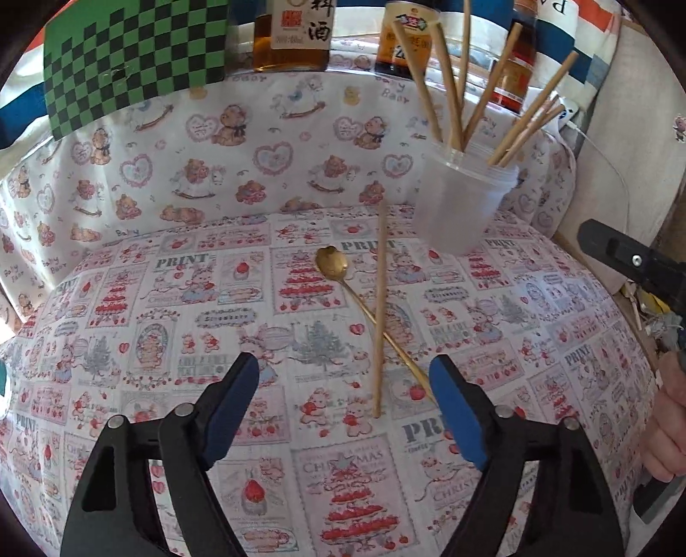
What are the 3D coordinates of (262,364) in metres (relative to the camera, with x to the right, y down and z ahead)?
(-0.049, 0.049, 0.154)

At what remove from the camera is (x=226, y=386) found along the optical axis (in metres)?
0.077

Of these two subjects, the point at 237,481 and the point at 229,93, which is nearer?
the point at 237,481

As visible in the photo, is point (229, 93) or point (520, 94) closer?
point (229, 93)

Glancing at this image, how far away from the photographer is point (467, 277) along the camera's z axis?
0.753 ft

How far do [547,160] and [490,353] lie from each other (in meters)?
0.331

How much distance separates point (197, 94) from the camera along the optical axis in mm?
146

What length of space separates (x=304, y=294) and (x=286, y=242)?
0.065 metres

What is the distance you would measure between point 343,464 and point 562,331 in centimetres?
24.1

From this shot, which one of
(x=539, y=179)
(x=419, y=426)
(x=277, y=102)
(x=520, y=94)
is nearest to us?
(x=419, y=426)

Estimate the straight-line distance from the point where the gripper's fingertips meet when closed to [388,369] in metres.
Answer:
0.046

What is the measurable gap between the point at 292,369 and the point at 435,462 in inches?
4.10

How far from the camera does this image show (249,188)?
0.749 feet

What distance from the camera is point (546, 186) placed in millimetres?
336

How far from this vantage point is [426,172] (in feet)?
0.713

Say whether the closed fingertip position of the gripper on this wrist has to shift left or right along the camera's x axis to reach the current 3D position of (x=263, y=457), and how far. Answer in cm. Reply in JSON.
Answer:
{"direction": "left", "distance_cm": 4.2}

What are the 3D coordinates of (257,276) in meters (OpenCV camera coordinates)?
(-0.067, -0.008, 0.204)

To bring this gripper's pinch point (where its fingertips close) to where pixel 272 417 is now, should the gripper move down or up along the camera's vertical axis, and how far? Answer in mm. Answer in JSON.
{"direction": "down", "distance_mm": 39}

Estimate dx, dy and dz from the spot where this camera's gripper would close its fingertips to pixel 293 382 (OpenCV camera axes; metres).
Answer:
(-0.028, 0.023, 0.018)

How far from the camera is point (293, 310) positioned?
7.29 inches

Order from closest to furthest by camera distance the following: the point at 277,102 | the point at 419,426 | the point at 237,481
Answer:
the point at 237,481
the point at 419,426
the point at 277,102

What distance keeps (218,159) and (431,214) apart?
20.2 cm

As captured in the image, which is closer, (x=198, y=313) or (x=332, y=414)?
(x=332, y=414)

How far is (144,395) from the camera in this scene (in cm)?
12.4

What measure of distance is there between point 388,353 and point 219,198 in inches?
8.07

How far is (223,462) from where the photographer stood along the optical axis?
109mm

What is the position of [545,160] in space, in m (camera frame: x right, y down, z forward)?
(0.310, -0.192, 0.276)
